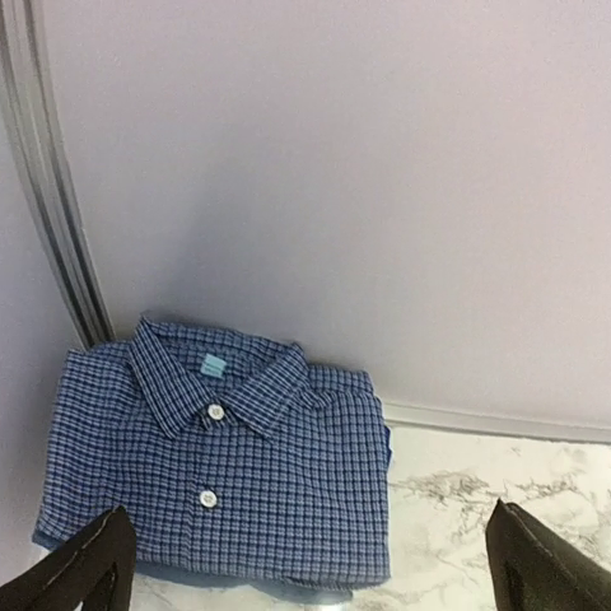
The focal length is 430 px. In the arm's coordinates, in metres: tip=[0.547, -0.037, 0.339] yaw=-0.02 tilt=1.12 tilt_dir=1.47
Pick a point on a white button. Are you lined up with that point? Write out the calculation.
White button: at (206, 497)
Going straight down, the gripper lands at: (258, 586)
Gap right in the picture ≈ -0.045 m
Gap up in the picture ≈ 0.068 m
Picture right, in the arm's axes = (cos(yaw), sin(yaw)) = (cos(-0.02), sin(-0.02)) = (1.000, -0.020)
Picture up, in the arm's axes = (-sin(yaw), cos(yaw)) = (0.020, 1.000)
Move = gap right * picture right + gap up * picture up = -0.045 * (1.000, -0.020) + 0.068 * (0.020, 1.000) = (-0.044, 0.069) m
Target = tip + move = (0.547, -0.037) + (-0.044, 0.069) = (0.503, 0.032) m
Distance to move = sqrt((-0.044)^2 + 0.069^2) = 0.082 m
Lined up (within 0.02 m)? 0.082 >= 0.02, so no
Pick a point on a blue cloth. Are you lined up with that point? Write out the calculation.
Blue cloth: at (292, 457)
Going straight down, the gripper lands at: (258, 586)
Gap right in the picture ≈ 0.023 m
Gap up in the picture ≈ 0.108 m
Picture right, in the arm's axes = (cos(yaw), sin(yaw)) = (cos(-0.02), sin(-0.02)) = (1.000, -0.020)
Picture up, in the arm's axes = (-sin(yaw), cos(yaw)) = (0.020, 1.000)
Move = gap right * picture right + gap up * picture up = 0.023 * (1.000, -0.020) + 0.108 * (0.020, 1.000) = (0.025, 0.108) m
Target = tip + move = (0.547, -0.037) + (0.025, 0.108) = (0.572, 0.071) m
Distance to move = sqrt(0.025^2 + 0.108^2) = 0.111 m
Lined up (within 0.02 m)? 0.111 >= 0.02, so no
